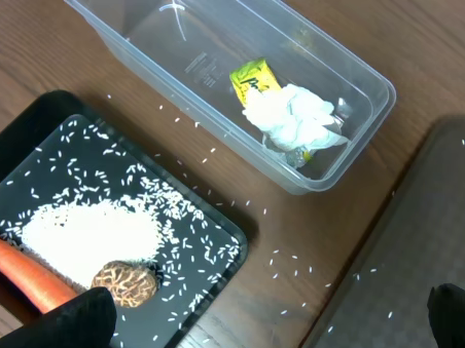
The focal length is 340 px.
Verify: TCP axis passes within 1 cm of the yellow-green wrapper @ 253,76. no
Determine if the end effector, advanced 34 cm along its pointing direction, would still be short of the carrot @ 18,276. no
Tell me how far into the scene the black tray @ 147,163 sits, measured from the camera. 36.0 cm
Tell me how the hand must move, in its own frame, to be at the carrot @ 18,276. left: 24.7 cm, down: 14.9 cm, forward: 17.8 cm
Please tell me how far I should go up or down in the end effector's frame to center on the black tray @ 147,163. down: 6.5 cm
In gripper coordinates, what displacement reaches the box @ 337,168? right: 5.8 cm, down: 4.5 cm, forward: 20.2 cm
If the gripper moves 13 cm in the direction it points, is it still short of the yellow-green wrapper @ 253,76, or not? yes
